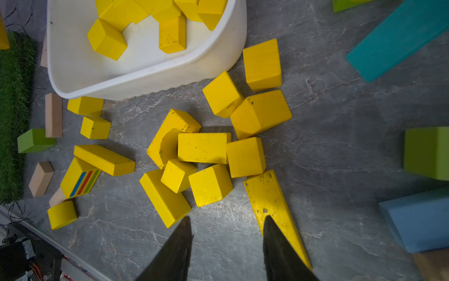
1. What's the spacing between the jaw tips and the yellow wedge at (267, 194)? Measure in inches.
2.4
